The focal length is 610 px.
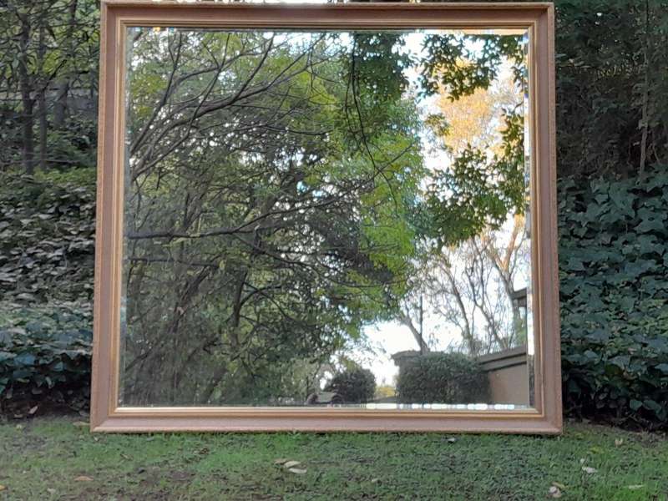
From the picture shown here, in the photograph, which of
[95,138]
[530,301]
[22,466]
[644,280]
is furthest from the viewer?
[95,138]

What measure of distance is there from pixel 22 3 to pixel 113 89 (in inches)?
87.6

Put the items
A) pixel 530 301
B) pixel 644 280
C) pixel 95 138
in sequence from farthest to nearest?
pixel 95 138 → pixel 644 280 → pixel 530 301

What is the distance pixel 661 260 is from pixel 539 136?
1459 millimetres

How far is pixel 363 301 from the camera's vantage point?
3041 millimetres

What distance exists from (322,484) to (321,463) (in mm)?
175

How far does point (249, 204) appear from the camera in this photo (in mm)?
3076

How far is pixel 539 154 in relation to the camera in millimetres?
2934

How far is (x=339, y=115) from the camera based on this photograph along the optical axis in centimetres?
314

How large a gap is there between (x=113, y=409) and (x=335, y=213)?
141 cm

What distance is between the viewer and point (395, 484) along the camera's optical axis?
90.8 inches

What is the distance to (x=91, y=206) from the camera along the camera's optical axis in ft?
13.7

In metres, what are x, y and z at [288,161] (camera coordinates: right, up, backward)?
(-0.23, 0.45, -3.11)

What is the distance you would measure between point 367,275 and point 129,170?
1282 millimetres

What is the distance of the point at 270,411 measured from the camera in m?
2.87

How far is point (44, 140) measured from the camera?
455cm

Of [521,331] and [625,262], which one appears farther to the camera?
[625,262]

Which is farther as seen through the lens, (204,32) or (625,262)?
(625,262)

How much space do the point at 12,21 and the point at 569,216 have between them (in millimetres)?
4229

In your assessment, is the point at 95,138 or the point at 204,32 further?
the point at 95,138

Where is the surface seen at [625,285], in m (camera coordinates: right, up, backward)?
(1.76, -0.21, -3.67)

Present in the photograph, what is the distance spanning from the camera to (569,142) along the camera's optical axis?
4.59 meters

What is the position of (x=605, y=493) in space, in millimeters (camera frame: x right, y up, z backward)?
(1014, -905, -2273)
